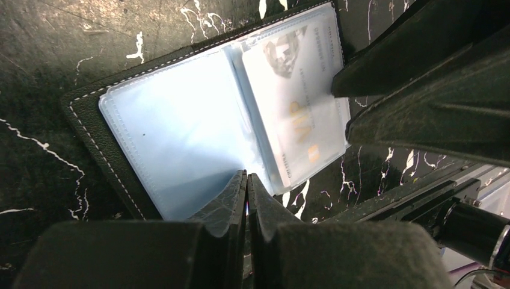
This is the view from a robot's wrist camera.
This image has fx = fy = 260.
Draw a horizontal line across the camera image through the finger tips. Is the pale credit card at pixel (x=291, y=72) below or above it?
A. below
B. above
B. above
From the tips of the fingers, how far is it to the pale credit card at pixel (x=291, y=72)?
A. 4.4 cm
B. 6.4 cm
B. 6.4 cm
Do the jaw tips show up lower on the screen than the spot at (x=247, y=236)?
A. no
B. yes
A. no
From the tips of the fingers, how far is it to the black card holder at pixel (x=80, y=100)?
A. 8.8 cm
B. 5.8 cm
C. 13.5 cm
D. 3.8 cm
A. 8.8 cm
